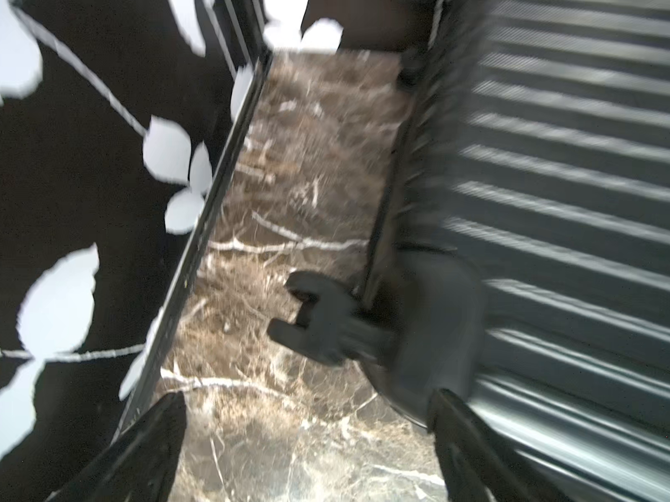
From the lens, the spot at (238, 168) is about 41.2 cm away.
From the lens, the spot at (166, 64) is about 32.1 cm away.
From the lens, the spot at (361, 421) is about 31.2 cm away.
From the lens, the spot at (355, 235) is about 37.5 cm away.
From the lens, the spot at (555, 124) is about 16.8 cm away.
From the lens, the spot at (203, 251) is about 37.7 cm away.
